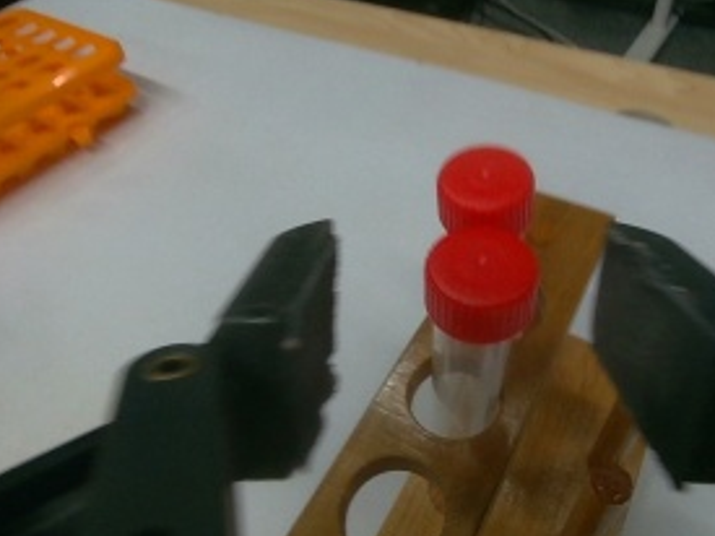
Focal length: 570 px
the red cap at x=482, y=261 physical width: 1.9 cm
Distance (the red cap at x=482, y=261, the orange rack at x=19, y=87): 34.8 cm
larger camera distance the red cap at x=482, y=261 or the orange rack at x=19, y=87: the orange rack
